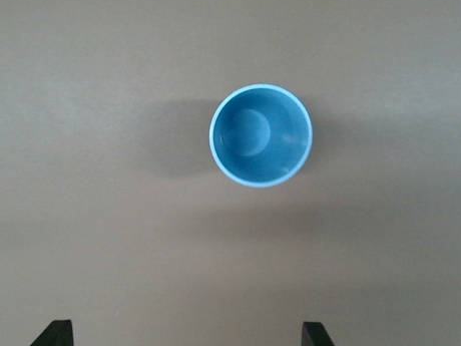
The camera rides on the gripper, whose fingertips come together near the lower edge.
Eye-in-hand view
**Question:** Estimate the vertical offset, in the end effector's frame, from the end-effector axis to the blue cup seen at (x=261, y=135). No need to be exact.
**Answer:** Up 10 centimeters

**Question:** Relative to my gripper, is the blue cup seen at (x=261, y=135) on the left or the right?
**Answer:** Right

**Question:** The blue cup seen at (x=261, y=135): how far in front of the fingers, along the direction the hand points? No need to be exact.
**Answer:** 24 centimeters

